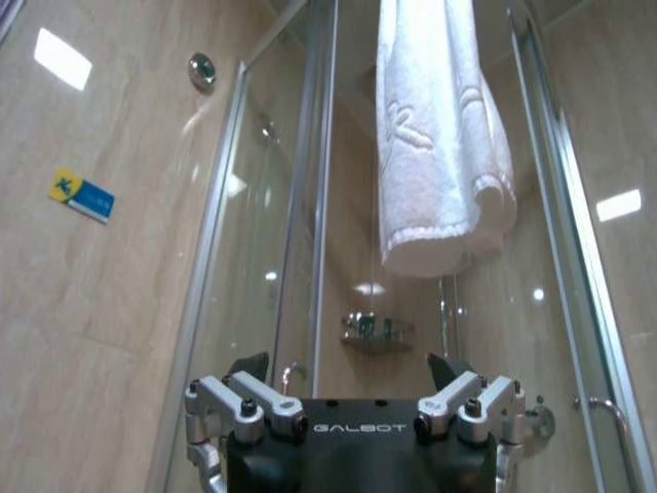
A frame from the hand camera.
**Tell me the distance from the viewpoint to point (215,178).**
40.9 in

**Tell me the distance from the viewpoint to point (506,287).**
45.8 in

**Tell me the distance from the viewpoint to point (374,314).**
59.3 in

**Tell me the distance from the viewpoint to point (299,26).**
40.9 in

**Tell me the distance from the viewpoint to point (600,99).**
44.7 in

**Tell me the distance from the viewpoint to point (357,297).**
58.5 in

